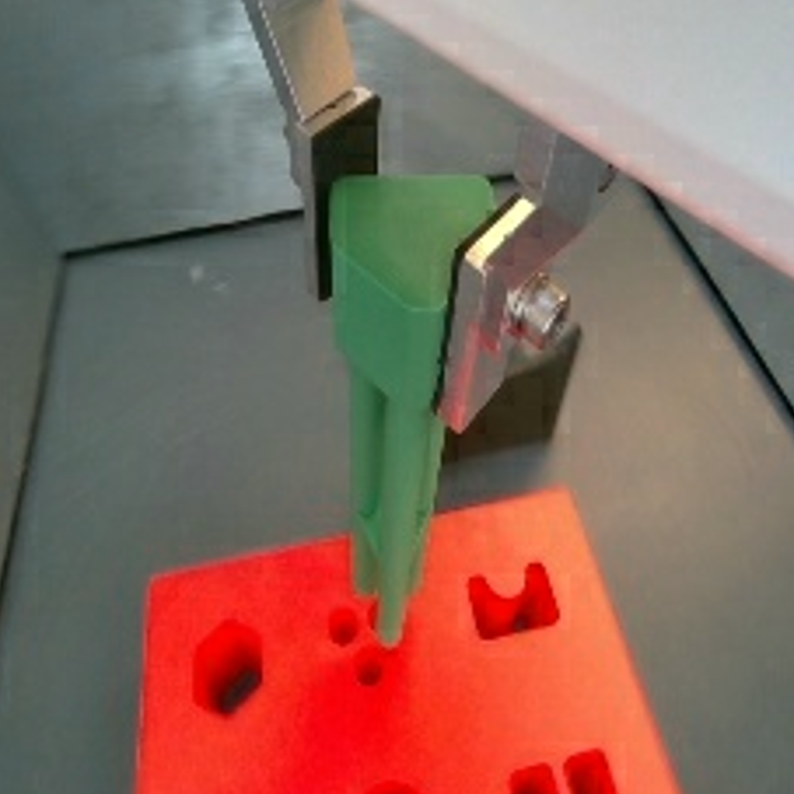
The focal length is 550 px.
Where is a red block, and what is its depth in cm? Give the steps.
Pixel: (512, 725)
Endpoints: (145, 687), (638, 687)
Apparent span = 638 - 145 = 493 px
Real span: about 23.0 cm
Distance from the camera = focal length * real span / apparent span = 550 * 23.0 / 493 = 25.7 cm
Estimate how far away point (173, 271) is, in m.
0.476
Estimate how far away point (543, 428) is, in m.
0.372
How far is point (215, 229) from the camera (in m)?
0.502
